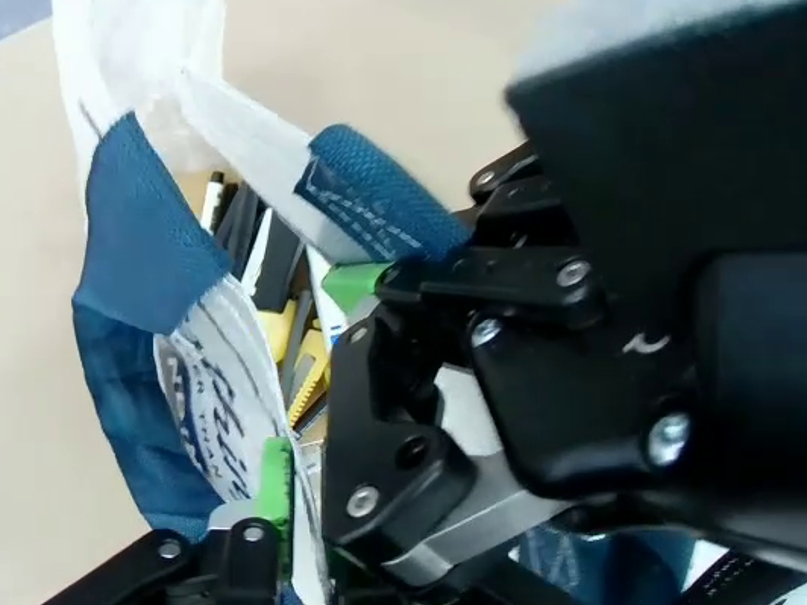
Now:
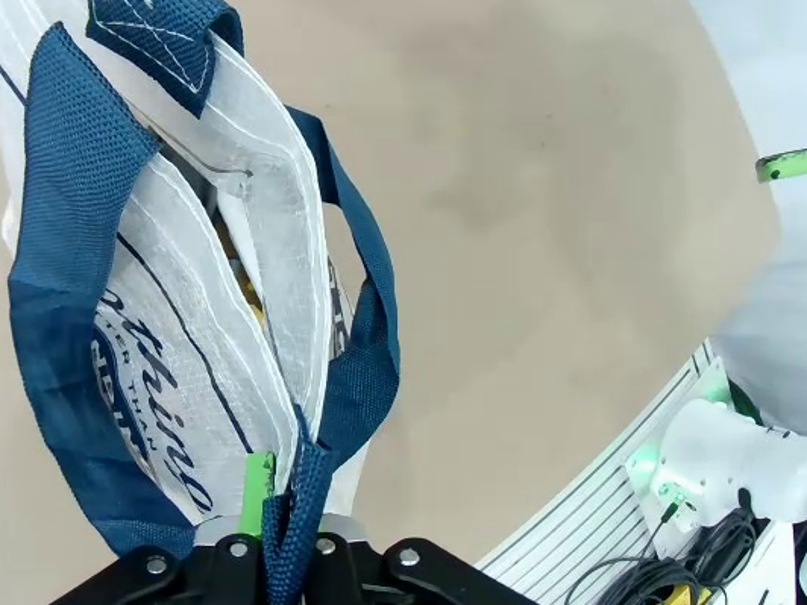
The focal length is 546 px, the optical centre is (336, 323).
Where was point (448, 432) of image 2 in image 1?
hidden
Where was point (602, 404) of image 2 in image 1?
hidden
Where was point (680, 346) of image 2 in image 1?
hidden
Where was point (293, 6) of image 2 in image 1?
[372, 71]
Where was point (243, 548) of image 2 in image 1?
on the gripper
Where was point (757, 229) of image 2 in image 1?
hidden
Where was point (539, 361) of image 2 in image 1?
hidden
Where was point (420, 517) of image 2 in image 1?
hidden
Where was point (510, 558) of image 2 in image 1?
out of view
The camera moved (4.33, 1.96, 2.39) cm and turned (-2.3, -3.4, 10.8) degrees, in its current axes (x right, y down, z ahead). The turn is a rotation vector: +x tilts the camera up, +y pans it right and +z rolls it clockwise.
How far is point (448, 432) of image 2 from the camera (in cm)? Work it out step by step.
In image 1: hidden, so can't triangulate
Depth ≈ 42.0 cm
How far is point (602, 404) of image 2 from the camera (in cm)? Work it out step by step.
In image 1: hidden, so can't triangulate
Depth ≈ 44.2 cm
